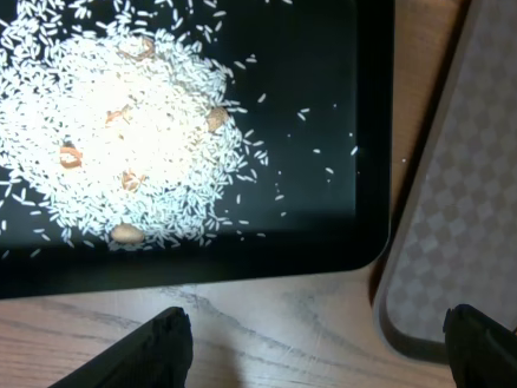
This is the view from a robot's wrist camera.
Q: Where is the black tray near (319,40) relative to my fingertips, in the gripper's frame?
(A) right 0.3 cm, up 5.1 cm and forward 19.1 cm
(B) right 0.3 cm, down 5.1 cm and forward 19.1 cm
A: A
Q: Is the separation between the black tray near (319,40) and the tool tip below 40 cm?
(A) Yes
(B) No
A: A
